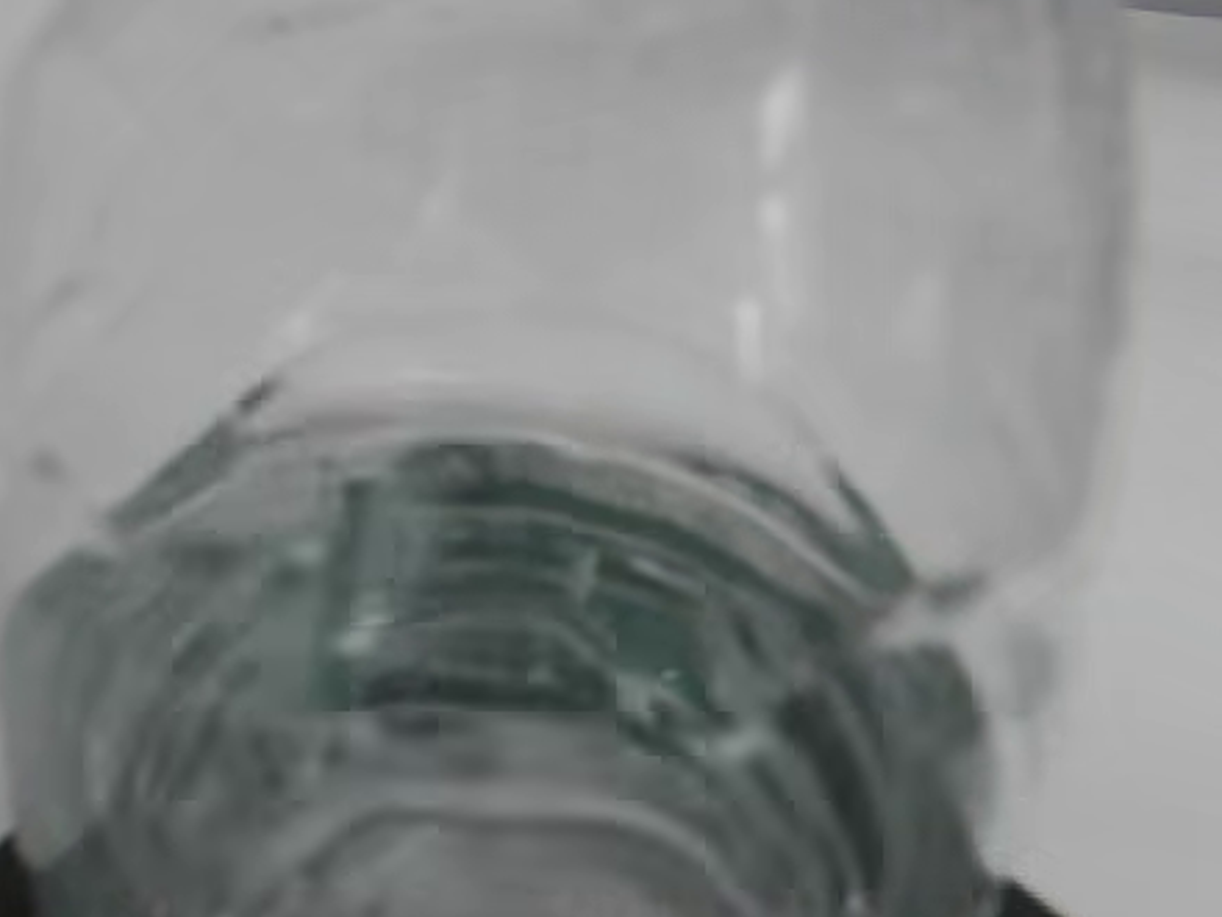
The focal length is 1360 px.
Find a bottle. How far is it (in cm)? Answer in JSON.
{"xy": [559, 254], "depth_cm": 35.0}
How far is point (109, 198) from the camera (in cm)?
36.3
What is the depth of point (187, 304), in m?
0.318
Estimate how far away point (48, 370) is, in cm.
28.8
